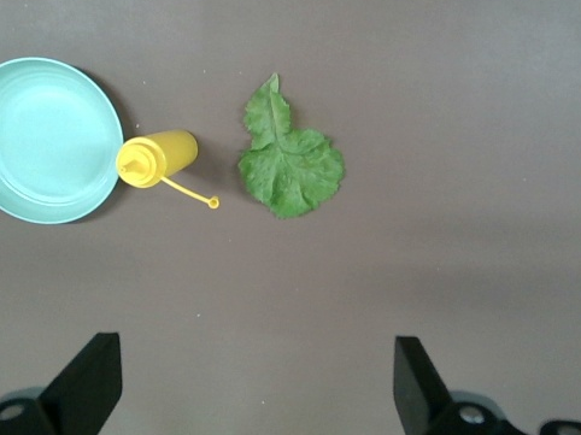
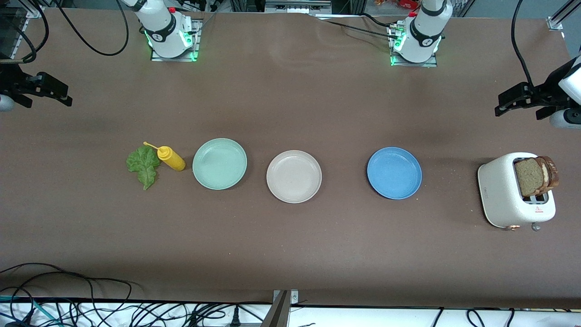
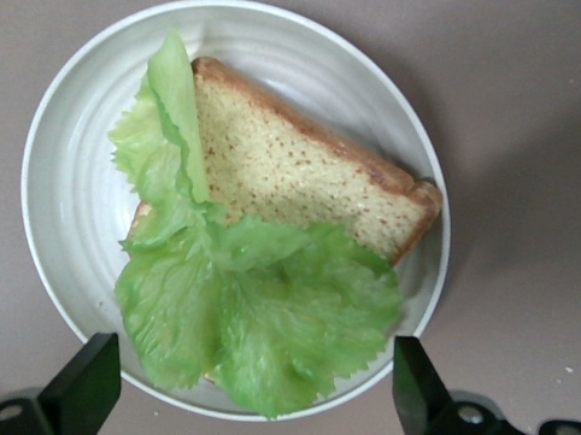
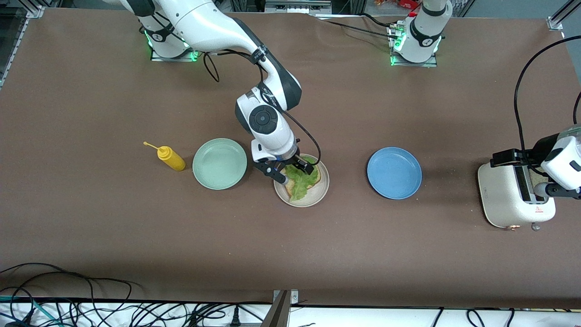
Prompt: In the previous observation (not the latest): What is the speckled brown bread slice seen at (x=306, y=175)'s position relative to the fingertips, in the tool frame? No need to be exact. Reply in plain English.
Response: 1 inch to the right, 2 inches up and 1 inch forward in the hand's frame.

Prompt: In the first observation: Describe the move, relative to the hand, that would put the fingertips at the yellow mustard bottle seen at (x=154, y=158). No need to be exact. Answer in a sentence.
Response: Travel 4 inches to the left, 2 inches up and 11 inches forward.

